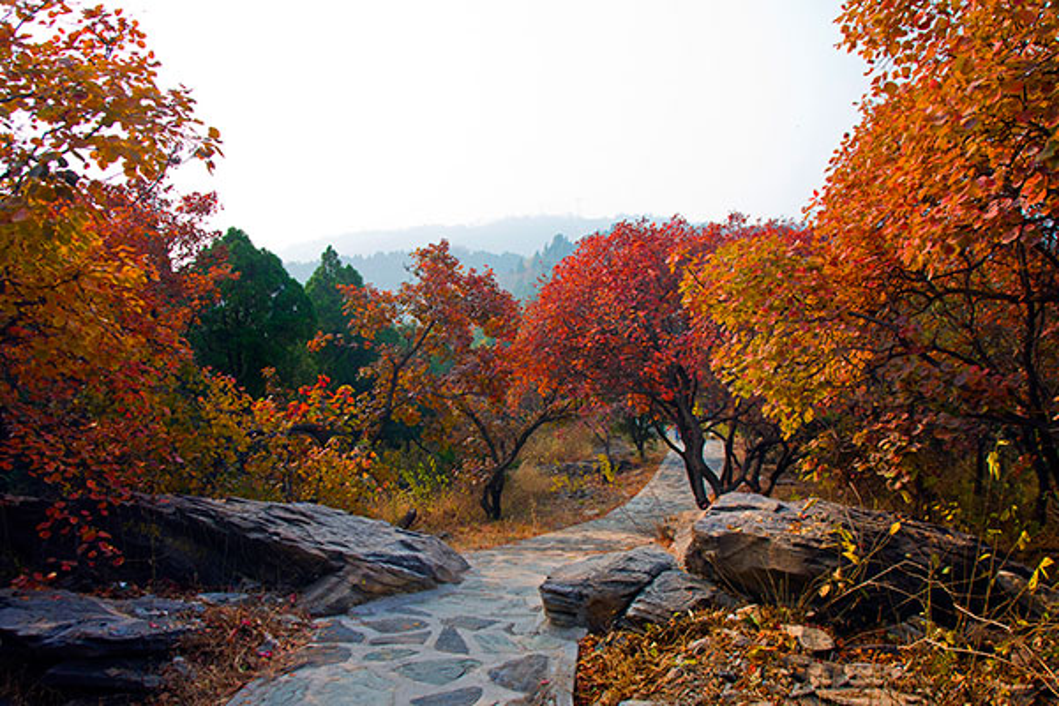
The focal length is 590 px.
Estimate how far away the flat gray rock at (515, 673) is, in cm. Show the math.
Endpoints: (489, 676), (548, 658)
Real span ≈ 38.5 cm
Span in pixels = √((548 − 489)² + (676 − 658)²) = 62 px
Distance from the camera = focal length × real span ÷ span in pixels = 590 × 38.5 ÷ 62 = 366.4 cm
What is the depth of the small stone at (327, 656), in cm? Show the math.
Endpoints: (296, 658), (351, 652)
Real span ≈ 36.1 cm
Span in pixels = √((351 − 296)² + (658 − 652)²) = 55 px
Distance from the camera = focal length × real span ÷ span in pixels = 590 × 36.1 ÷ 55 = 387.3 cm
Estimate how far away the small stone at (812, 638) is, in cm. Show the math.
Endpoints: (782, 630), (835, 642)
Real span ≈ 30.5 cm
Span in pixels = √((835 − 782)² + (642 − 630)²) = 54 px
Distance from the camera = focal length × real span ÷ span in pixels = 590 × 30.5 ÷ 54 = 333.2 cm
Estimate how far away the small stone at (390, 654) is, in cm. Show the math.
Endpoints: (365, 654), (415, 654)
Real span ≈ 33.8 cm
Span in pixels = 415 − 365 = 50 px
Distance from the camera = focal length × real span ÷ span in pixels = 590 × 33.8 ÷ 50 = 398.8 cm
